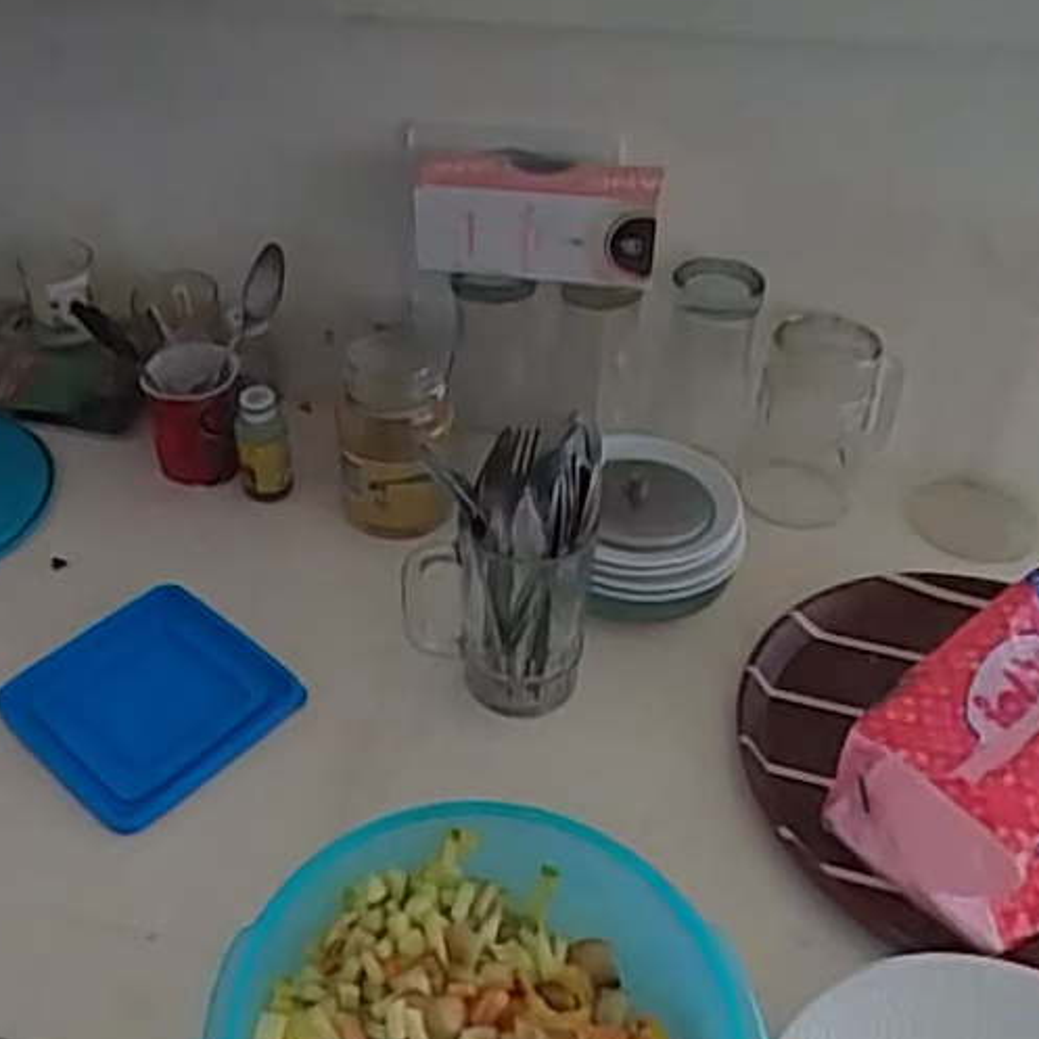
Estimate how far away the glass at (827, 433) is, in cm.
84.1
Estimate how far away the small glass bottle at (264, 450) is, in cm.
85.6
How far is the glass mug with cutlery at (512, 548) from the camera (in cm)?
69.9
